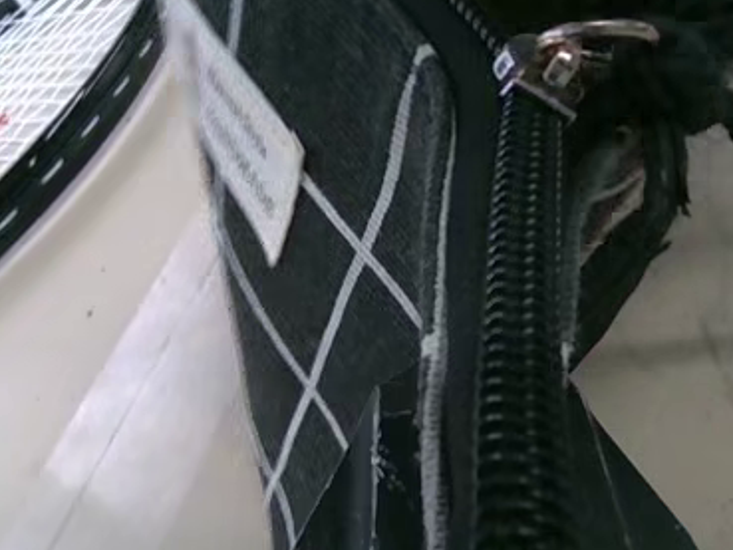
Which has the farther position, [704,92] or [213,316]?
[213,316]

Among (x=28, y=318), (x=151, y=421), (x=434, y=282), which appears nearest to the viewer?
(x=434, y=282)

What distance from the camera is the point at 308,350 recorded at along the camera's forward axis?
0.445 feet

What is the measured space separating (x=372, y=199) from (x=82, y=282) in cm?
18.1

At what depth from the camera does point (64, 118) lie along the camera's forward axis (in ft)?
1.001

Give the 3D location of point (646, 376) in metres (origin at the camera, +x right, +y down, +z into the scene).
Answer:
(0.052, 0.019, 0.143)

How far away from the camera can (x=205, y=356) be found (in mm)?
202

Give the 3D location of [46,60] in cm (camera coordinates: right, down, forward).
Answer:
(-15.0, -10.0, 38.0)

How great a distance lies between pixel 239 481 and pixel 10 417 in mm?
91

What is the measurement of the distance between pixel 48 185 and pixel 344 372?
0.219 meters

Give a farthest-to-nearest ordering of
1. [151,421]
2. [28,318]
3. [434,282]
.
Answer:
1. [28,318]
2. [151,421]
3. [434,282]

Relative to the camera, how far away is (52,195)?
30.1 centimetres

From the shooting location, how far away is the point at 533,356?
0.200ft

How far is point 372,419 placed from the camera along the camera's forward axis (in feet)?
0.228

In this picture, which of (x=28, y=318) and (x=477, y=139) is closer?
(x=477, y=139)

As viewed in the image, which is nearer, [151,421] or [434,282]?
[434,282]

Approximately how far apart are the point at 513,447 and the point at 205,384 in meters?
0.146

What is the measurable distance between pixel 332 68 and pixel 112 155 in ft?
0.740

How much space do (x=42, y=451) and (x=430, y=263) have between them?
170mm

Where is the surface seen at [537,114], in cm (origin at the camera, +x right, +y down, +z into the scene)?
(1.6, -1.5, 7.3)

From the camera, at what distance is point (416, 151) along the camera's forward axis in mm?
85

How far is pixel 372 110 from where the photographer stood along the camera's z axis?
0.095m

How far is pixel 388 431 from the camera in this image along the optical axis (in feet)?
0.221
